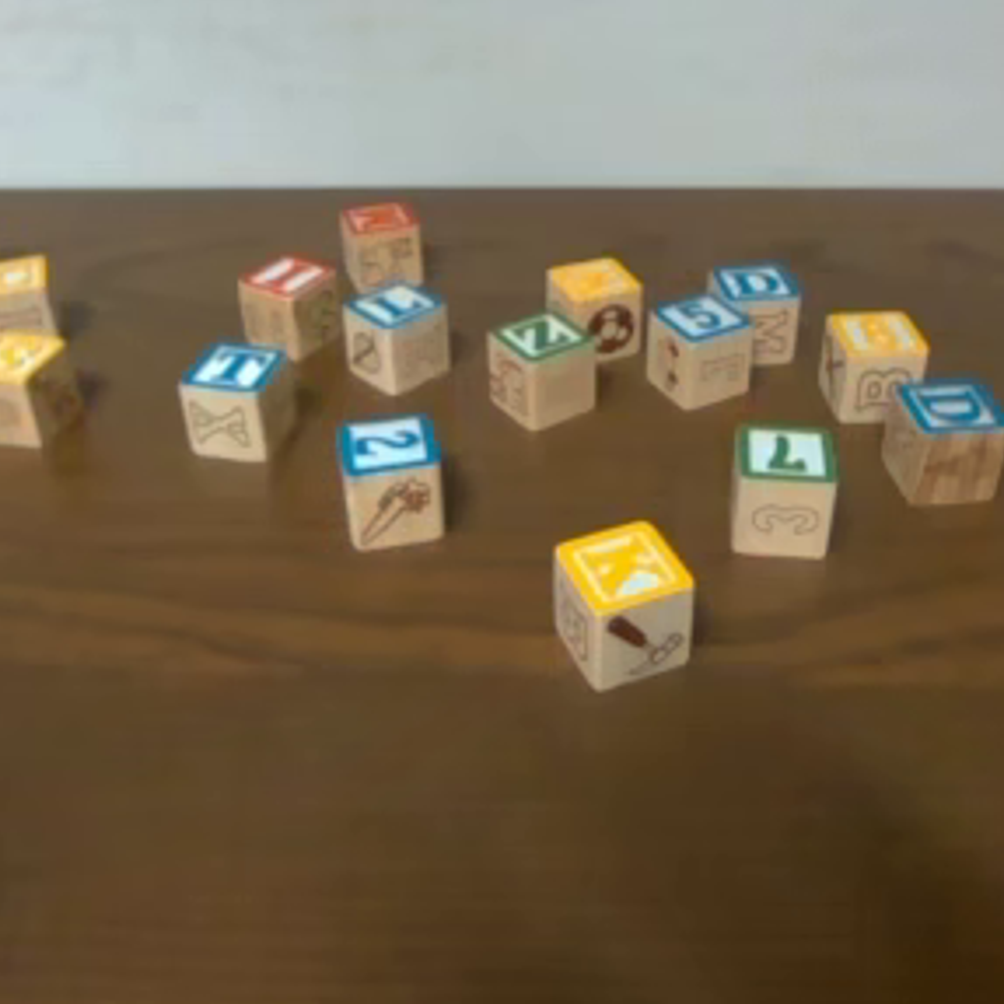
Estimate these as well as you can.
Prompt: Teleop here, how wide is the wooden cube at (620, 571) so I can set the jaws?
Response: Approx. 4.0 centimeters

